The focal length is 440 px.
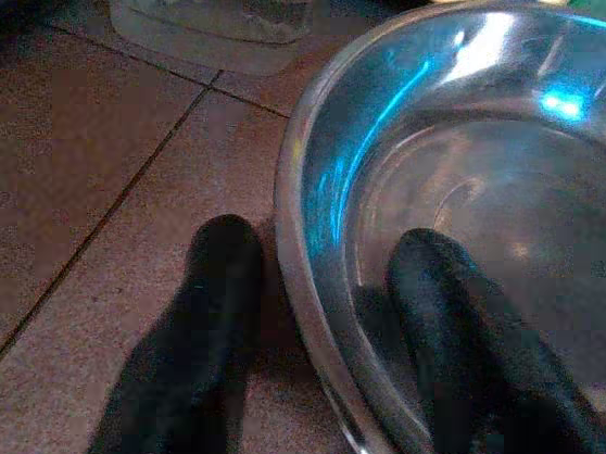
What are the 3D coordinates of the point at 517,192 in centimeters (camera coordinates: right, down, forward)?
(7.1, -1.1, 14.6)

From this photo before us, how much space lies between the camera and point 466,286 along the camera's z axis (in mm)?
75

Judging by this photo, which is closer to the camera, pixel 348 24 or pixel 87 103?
pixel 87 103

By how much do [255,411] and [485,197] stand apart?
98 mm

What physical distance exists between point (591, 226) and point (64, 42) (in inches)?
7.50

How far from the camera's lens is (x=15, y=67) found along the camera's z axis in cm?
14.5

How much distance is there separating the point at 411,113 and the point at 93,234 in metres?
0.103

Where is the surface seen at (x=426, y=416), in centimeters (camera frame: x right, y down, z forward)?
(2.0, 3.0, 7.0)

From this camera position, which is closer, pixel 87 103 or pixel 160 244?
pixel 160 244

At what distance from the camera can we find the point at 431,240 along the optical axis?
0.092 metres

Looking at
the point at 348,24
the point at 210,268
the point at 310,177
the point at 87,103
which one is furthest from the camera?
the point at 348,24

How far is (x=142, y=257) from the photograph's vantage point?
0.117 meters

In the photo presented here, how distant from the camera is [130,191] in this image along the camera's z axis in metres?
0.129

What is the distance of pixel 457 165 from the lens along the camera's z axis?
146 mm

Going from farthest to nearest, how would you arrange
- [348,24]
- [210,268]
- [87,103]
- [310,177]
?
[348,24], [87,103], [310,177], [210,268]

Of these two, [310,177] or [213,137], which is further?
[213,137]

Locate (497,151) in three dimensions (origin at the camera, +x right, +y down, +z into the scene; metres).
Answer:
(0.067, -0.026, 0.152)

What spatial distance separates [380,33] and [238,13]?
2.42 inches

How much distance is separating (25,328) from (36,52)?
10.2 cm

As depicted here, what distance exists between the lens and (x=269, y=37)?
0.170m

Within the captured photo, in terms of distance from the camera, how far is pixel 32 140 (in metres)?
0.130

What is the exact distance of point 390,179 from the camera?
0.444 feet

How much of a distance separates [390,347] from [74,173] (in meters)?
0.101
